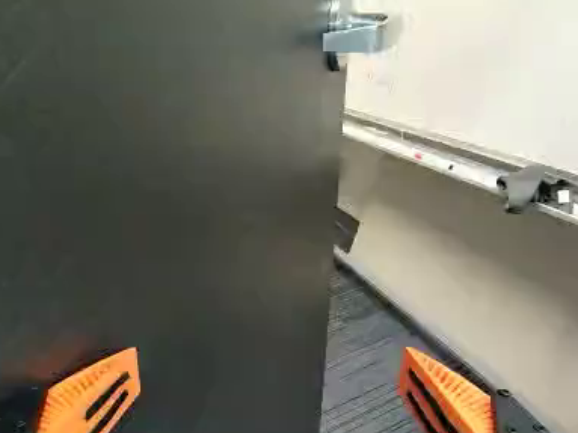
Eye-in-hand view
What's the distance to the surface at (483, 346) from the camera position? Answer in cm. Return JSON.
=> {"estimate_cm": 116.7}
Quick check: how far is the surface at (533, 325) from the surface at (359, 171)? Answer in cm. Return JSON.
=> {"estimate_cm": 103.1}
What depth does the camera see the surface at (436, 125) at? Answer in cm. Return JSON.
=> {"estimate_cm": 105.8}
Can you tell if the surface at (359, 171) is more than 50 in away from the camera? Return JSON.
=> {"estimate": true}
